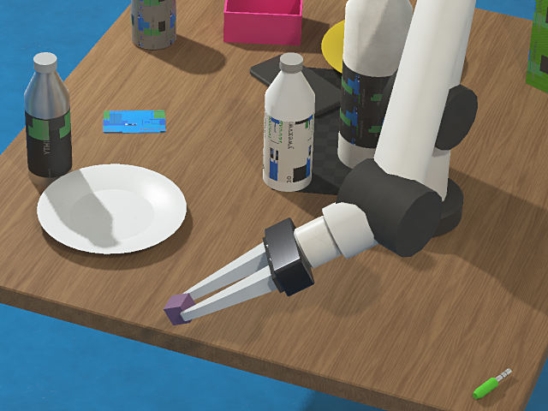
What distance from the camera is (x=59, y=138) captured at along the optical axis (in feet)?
9.050

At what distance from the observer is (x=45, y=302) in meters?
2.616

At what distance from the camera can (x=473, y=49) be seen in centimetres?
310.0

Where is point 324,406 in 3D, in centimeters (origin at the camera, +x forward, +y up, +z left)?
(341.7, -32.7, -8.2)

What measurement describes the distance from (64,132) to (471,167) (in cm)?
55.5

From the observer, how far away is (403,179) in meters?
2.397

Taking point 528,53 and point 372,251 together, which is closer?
point 372,251

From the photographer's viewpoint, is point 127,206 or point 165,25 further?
point 165,25

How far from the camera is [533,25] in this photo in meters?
2.969

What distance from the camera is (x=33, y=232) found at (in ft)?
8.923

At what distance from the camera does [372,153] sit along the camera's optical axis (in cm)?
282.4

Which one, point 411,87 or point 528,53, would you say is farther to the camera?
point 528,53

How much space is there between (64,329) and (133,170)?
80.4 centimetres

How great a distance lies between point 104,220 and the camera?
2.737 metres

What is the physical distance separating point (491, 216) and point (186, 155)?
426mm

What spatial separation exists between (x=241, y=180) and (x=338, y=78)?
0.941 ft

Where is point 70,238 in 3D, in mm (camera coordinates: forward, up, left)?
(2692, -42, 261)
